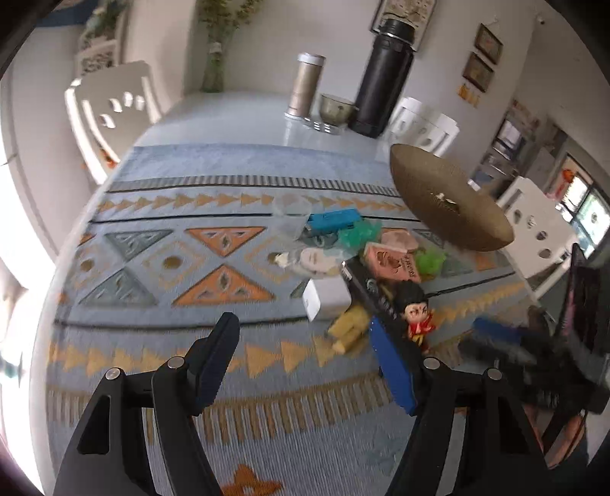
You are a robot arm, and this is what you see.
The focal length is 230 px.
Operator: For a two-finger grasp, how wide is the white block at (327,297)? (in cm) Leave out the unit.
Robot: 3.8
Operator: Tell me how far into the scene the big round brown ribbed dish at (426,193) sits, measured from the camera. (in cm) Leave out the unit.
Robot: 25.4
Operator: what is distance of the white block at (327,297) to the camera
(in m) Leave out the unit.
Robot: 0.173
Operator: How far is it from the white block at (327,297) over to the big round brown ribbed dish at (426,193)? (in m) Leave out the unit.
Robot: 0.191
